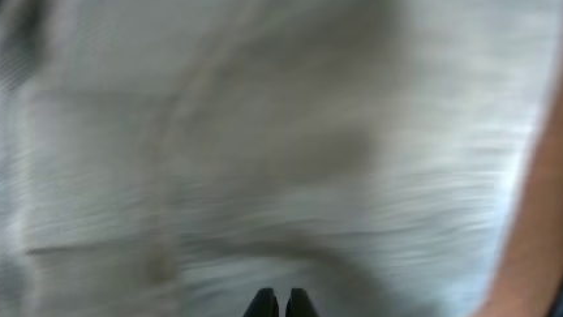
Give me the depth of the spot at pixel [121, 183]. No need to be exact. 5 in
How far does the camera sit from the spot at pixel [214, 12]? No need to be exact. 5 in
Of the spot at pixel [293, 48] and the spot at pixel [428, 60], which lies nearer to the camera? the spot at pixel [293, 48]
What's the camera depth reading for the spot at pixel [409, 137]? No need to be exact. 9 in
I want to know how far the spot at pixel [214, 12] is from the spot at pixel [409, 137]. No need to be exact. 5 in
